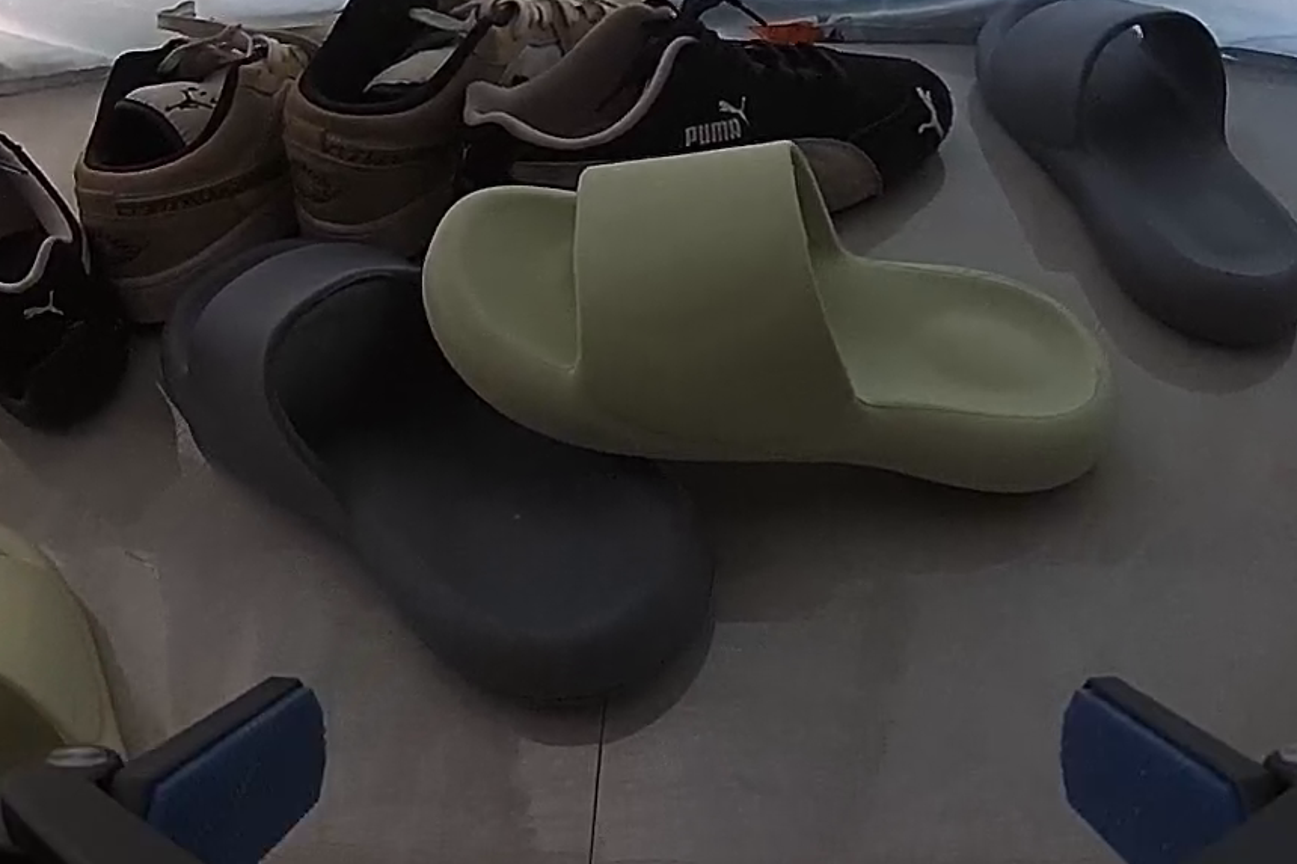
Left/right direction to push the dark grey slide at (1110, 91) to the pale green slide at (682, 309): left.
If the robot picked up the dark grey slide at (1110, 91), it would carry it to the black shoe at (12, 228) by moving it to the left in the frame.
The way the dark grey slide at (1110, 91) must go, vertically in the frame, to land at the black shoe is down.
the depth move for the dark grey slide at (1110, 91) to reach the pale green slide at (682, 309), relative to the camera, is closer
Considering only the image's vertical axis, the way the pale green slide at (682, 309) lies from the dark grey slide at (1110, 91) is down.
